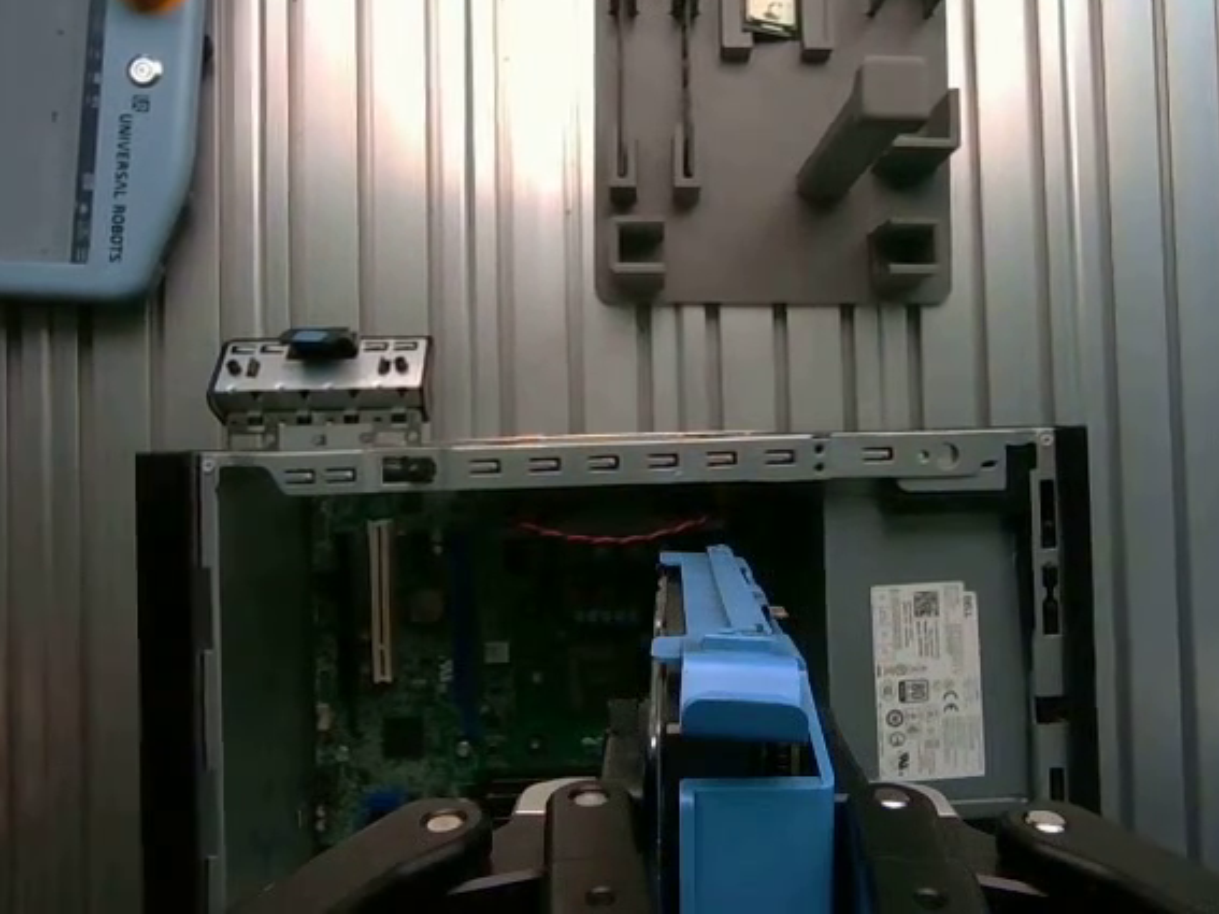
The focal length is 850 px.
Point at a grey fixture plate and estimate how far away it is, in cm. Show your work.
Pixel: (768, 121)
Edge pixels: (594, 113), (959, 113)
Apparent size = 959 - 594 = 365 px
Physical size ≈ 20.4 cm
Distance from the camera = focal length * physical size / apparent size = 850 * 20.4 / 365 = 47.5 cm
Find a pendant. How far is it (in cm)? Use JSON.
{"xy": [91, 76], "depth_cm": 45.5}
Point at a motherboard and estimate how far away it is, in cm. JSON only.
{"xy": [523, 635], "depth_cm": 46.8}
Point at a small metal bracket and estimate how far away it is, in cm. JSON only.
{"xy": [319, 377], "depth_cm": 35.5}
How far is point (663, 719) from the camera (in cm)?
12.7
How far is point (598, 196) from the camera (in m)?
0.491
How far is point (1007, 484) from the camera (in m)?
0.329
